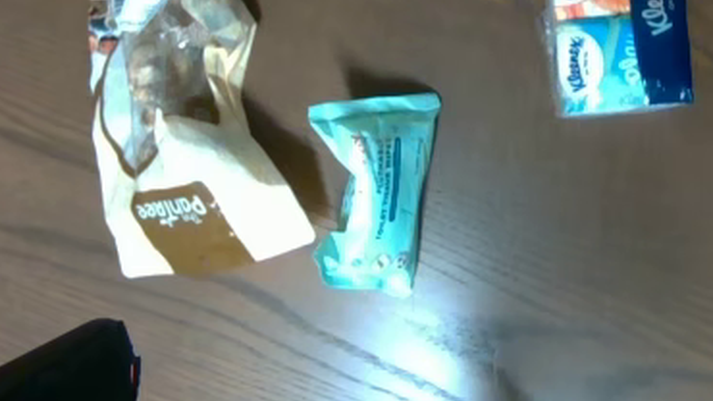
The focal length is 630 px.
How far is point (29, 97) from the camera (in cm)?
44.4
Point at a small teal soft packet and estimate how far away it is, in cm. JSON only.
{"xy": [376, 132], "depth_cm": 36.8}
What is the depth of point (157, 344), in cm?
44.0
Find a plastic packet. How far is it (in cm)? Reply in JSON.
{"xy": [615, 2], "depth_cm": 33.9}
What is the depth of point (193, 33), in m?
0.39
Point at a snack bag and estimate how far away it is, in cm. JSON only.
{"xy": [205, 214], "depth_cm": 38.5}
